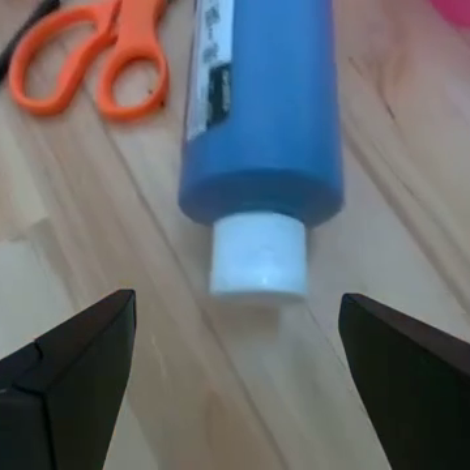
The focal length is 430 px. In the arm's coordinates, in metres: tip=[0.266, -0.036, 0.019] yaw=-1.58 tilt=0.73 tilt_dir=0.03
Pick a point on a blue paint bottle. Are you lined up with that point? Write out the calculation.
Blue paint bottle: at (261, 162)
Spot straight below the gripper: (236, 333)
Offset right in the image ≈ 0.006 m
Offset up in the image ≈ 0.036 m
Image right, in the arm's axes = (cos(yaw), sin(yaw)) = (cos(-1.58), sin(-1.58)) = (-0.009, -1.000)
Image up, in the arm's axes = (-sin(yaw), cos(yaw)) = (1.000, -0.009)
Move = offset right × image right + offset up × image up = 0.006 × (-0.009, -1.000) + 0.036 × (1.000, -0.009) = (0.036, -0.006) m
New position = tip + move = (0.266, -0.036) + (0.036, -0.006) = (0.302, -0.042) m
Length of the move = √(0.036² + (-0.006)²) = 0.036 m
Lined up (within 0.02 m)? 0.036 ≥ 0.02, so no
